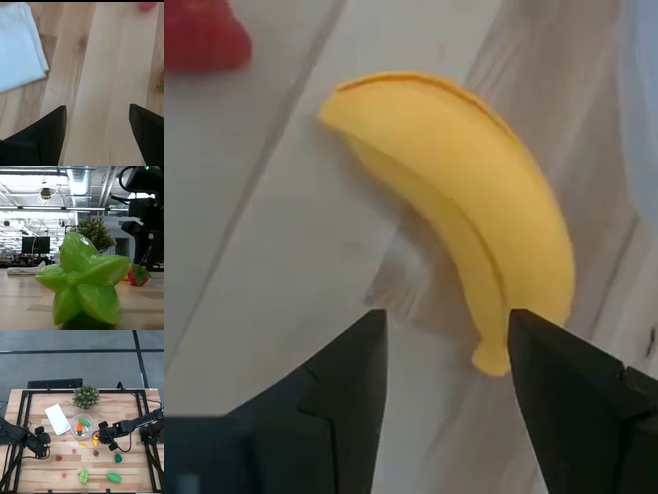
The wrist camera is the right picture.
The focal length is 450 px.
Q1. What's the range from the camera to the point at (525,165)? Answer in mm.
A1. 118 mm

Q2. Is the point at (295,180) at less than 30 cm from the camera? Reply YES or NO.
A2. YES

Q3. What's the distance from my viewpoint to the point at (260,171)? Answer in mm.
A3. 129 mm

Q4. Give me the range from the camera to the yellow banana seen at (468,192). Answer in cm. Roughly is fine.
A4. 11 cm

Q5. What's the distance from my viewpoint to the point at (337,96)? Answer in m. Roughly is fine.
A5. 0.12 m

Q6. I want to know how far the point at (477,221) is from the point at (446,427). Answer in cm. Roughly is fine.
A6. 7 cm

